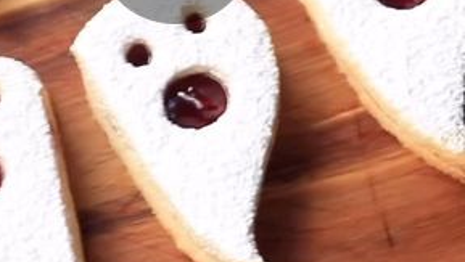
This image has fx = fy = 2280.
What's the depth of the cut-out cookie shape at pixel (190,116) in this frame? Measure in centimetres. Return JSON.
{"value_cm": 54}
